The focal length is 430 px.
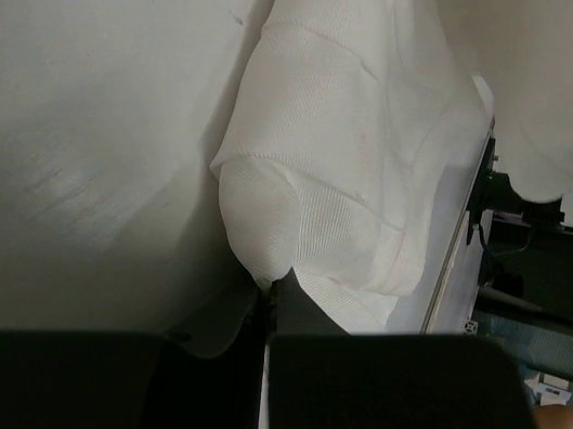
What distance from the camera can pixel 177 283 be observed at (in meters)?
0.115

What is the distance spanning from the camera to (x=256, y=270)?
11.8 centimetres

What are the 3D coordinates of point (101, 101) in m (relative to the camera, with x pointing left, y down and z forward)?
(0.037, -0.023, 0.085)

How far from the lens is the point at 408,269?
0.223 m

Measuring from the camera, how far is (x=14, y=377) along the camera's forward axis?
3.2 centimetres

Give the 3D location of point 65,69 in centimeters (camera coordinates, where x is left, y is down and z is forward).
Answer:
(4.1, -2.7, 7.7)

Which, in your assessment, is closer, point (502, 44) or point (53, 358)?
point (53, 358)

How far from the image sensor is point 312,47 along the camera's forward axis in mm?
122

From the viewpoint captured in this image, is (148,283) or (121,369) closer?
(121,369)

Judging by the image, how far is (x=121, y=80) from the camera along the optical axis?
88 millimetres

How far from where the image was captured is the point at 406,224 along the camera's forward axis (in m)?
0.218

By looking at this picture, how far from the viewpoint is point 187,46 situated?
10.1 centimetres

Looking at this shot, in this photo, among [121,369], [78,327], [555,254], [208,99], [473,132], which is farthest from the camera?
[555,254]

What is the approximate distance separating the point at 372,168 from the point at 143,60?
9.1 cm

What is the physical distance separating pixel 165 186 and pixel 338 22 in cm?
7.1

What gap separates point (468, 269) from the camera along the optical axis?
2.556ft

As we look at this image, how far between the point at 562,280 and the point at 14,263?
14.331ft

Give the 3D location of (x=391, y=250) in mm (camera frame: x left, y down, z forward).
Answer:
(-49, 17, 197)

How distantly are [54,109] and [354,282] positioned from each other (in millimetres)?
126

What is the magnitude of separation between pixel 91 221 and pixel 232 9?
0.066 m

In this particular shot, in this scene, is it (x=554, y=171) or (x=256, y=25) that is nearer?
(x=256, y=25)

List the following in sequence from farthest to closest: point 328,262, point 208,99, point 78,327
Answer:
point 328,262 > point 208,99 > point 78,327

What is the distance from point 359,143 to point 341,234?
3.1cm
